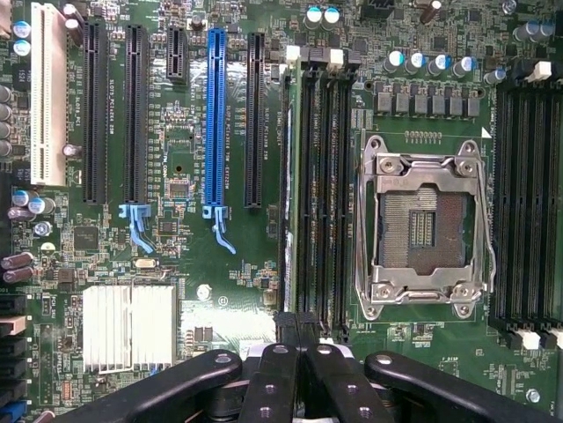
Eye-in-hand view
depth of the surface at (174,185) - 18cm
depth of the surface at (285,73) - 18cm
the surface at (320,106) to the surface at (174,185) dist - 9cm
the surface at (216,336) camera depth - 19cm
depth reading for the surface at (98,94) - 18cm
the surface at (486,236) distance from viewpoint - 20cm
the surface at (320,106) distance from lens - 19cm
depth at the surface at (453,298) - 19cm
